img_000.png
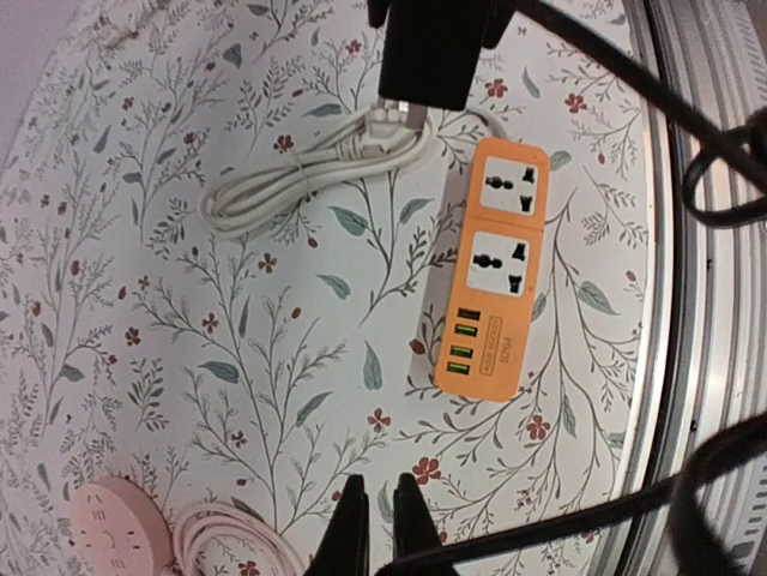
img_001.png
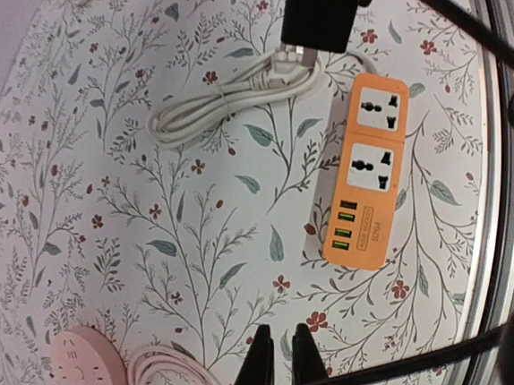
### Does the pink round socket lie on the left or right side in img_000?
left

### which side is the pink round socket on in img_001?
left

